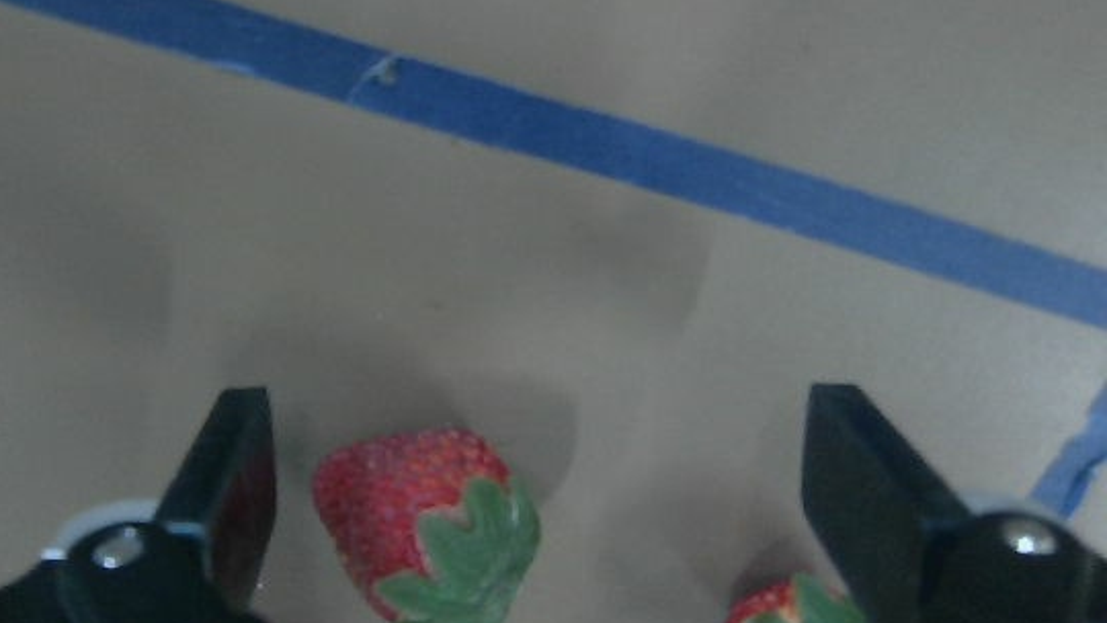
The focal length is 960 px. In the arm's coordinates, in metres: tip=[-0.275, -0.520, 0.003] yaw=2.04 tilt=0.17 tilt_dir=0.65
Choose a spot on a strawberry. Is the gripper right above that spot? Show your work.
Strawberry: pixel (431, 519)
Where the gripper would land: (533, 406)
Gap right in the image ≈ -0.017 m
Gap up in the image ≈ -0.003 m
Image right, in the arm's axes = (cos(yaw), sin(yaw)) = (cos(2.04), sin(2.04)) = (-0.452, 0.892)
Image up, in the arm's axes = (-sin(yaw), cos(yaw)) = (-0.892, -0.452)
Move = gap right · image right + gap up · image up = -0.017 · (-0.452, 0.892) + (-0.003) · (-0.892, -0.452) = (0.010, -0.014) m
New position = tip + move = (-0.275, -0.520) + (0.010, -0.014) = (-0.265, -0.534) m
Length of the move = √(0.010² + (-0.014)²) = 0.017 m
Lined up (within 0.02 m)? 0.017 < 0.02, so yes
